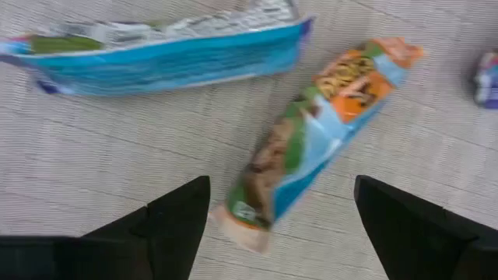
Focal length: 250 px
tool-frame planar end effector move to the wrapper @ (331,111) (centimeters):
right: 3.6; up: 2.2
fingers to the wrapper @ (331,111) forward along the approach axis (centimeters):
4.7
